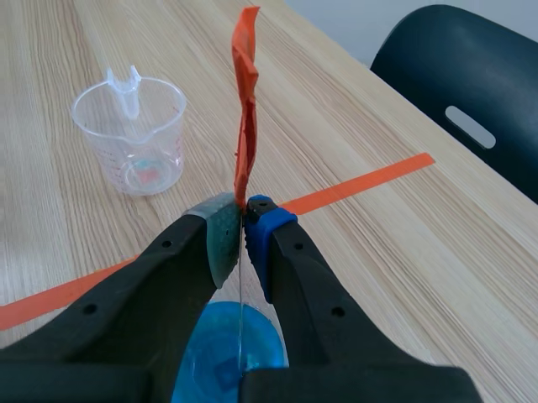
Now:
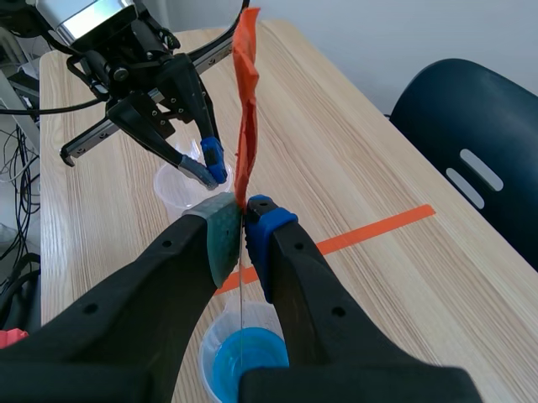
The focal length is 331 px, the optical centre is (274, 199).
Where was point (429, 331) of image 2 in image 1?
[449, 294]
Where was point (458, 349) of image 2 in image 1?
[488, 314]
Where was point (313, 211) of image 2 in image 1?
[293, 162]
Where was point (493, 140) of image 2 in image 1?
[483, 92]
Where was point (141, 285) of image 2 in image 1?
on the gripper
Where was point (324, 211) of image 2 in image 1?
[306, 161]
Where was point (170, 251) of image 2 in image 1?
on the gripper
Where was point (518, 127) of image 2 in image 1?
[510, 74]
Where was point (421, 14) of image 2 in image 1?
out of view
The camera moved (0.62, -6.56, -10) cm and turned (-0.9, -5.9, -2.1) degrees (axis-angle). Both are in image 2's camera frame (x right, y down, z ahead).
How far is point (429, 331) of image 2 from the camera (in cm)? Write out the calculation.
In image 1: (449, 294)
Lens distortion: small
Corrected for the turn = (449, 294) rotated by (0.9, 5.9, 2.1) degrees = (490, 301)
Shift in x = 490 - 429 = 61 px
Pixels from centre = 490 - 274 = 216 px
Depth = (focal length * move right - pixels from centre * move ahead) / shift = (331 * 0.62 - 216 * (-10)) / 61 = (205.22 - (-2160)) / 61 = 2365.22 / 61 = 38.8 cm
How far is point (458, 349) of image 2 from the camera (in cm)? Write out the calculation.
In image 1: (488, 314)
Lens distortion: small
Corrected for the turn = (488, 314) rotated by (0.9, 5.9, 2.1) degrees = (534, 326)
Shift in x = 534 - 458 = 76 px
Pixels from centre = 534 - 274 = 260 px
Depth = (focal length * move right - pixels from centre * move ahead) / shift = (331 * 0.62 - 260 * (-10)) / 76 = (205.22 - (-2600)) / 76 = 2805.22 / 76 = 36.9 cm
